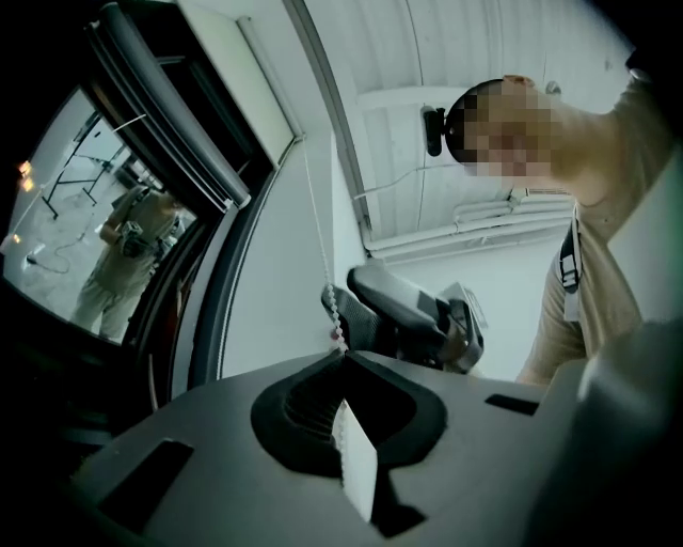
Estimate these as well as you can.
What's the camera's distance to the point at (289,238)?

0.35 m

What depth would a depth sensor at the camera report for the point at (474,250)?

1.78 m

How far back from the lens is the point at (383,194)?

1.54 m

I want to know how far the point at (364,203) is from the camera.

1.64 m

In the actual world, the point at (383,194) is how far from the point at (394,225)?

0.51 m

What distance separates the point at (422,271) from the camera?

1.85 m

